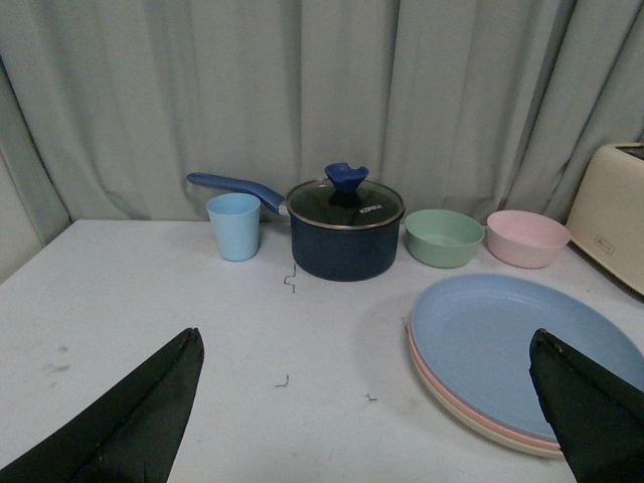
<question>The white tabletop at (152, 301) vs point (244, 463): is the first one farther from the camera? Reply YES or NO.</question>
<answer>YES</answer>
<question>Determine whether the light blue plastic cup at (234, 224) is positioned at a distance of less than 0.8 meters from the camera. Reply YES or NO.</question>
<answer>YES</answer>
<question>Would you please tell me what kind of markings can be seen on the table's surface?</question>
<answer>Small dark squiggly marks and faint smudges</answer>
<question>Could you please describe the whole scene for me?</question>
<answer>A white table stands in front of a grey curtain, with a dark blue lidded pot, a light blue cup, and a green and a pink bowl towards the back. A stack of plates with a blue one on top sits at the right, and part of a cream-coloured appliance that looks like a toaster is visible at the right edge. Two dark gripper fingers reach in from the lower corners.</answer>
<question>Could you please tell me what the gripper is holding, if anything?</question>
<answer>Nothing; it isn't holding anything.</answer>
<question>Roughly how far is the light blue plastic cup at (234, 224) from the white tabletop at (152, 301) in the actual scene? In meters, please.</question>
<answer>0.147 meters</answer>
